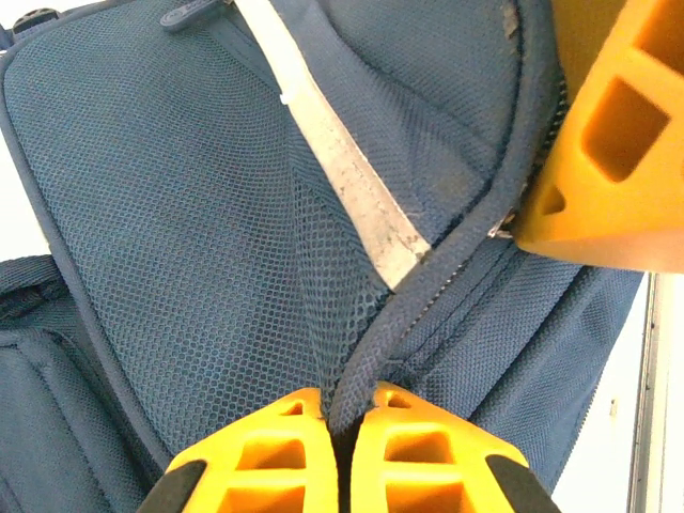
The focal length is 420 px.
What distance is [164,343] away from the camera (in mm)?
126

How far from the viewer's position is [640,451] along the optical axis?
0.221 meters

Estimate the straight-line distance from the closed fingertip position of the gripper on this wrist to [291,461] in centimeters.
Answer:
2.3

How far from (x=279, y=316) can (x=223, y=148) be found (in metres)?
0.071

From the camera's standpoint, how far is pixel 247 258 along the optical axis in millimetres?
136

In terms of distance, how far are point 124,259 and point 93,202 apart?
0.027 m

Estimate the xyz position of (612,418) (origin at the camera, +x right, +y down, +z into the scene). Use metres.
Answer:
(0.149, 0.088, 0.224)

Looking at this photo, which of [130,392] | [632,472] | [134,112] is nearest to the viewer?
[130,392]

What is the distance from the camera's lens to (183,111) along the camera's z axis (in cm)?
16.4

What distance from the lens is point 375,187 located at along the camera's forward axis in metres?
0.083

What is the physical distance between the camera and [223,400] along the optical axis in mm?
118

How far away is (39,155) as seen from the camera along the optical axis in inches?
6.13

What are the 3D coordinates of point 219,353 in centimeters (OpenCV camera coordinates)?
(-3.5, 2.8, 12.3)

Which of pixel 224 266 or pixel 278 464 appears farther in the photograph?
pixel 224 266

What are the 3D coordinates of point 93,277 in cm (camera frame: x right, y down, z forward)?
(-8.0, 0.7, 13.6)

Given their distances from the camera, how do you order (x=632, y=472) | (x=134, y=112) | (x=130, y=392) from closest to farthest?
1. (x=130, y=392)
2. (x=134, y=112)
3. (x=632, y=472)

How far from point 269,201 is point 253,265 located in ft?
0.082

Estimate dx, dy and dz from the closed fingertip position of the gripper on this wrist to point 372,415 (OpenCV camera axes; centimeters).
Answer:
(0.4, -0.6, -1.7)

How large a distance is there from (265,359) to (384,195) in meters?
0.065

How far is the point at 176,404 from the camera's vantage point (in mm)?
119

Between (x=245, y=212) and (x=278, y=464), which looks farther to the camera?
(x=245, y=212)

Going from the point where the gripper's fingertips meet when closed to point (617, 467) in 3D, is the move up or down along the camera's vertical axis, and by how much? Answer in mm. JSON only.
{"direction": "down", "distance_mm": 75}

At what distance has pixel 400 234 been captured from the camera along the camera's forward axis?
0.261 feet

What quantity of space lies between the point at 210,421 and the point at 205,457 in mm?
57

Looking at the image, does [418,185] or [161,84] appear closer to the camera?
[418,185]

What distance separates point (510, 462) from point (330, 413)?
0.100 feet

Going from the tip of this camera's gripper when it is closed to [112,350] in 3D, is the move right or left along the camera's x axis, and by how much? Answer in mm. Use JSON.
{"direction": "left", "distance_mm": 72}
